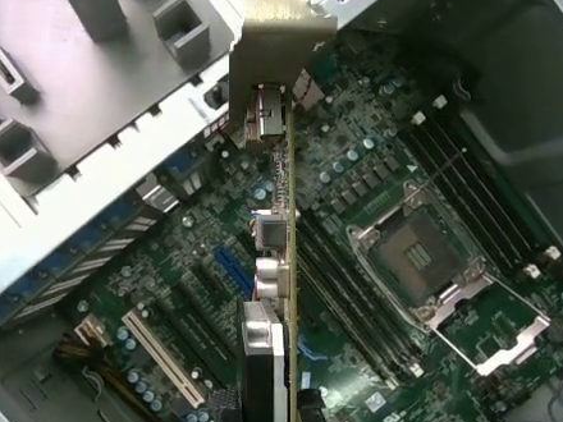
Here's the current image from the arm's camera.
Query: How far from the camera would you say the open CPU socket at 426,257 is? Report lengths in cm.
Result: 39.3 cm
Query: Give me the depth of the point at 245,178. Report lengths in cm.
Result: 38.0 cm
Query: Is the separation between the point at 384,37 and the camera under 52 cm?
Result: Yes
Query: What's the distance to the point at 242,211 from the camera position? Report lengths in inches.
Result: 14.9 in
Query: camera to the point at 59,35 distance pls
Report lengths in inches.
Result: 15.1 in
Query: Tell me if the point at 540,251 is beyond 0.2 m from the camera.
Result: Yes
